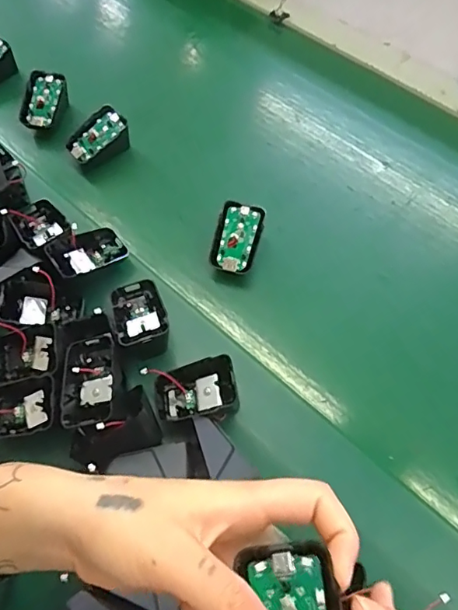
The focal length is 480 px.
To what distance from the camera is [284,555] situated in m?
0.222

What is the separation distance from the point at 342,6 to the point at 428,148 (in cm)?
28.6

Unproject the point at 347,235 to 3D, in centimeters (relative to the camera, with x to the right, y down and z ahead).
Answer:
(12.3, -7.3, 50.2)

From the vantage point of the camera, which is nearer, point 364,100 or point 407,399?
point 407,399

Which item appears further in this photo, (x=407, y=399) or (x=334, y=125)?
(x=334, y=125)

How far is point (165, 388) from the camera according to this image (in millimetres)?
410

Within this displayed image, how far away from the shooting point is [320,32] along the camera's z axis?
0.659m

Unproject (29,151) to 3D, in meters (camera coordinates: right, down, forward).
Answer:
(-0.233, -0.179, 0.556)

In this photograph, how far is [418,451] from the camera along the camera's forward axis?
1.343 feet

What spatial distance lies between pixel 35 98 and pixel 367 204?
0.395m

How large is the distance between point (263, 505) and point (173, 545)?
49 mm

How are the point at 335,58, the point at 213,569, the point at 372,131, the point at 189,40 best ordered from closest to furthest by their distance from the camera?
the point at 213,569 → the point at 372,131 → the point at 335,58 → the point at 189,40

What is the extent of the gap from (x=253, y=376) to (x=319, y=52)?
1.567ft

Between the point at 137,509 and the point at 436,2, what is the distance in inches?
31.68

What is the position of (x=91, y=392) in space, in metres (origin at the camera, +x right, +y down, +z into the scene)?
(-0.109, 0.069, 0.385)

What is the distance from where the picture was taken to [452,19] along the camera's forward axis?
2.247ft

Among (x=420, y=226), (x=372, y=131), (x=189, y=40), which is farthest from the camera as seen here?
(x=189, y=40)

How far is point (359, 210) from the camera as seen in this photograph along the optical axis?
52.0 centimetres

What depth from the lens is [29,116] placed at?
54.1cm

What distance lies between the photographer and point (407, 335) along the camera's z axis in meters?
0.461

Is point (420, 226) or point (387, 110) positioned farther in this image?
point (387, 110)

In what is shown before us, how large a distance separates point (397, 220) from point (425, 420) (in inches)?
8.32

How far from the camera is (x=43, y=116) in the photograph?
0.551m
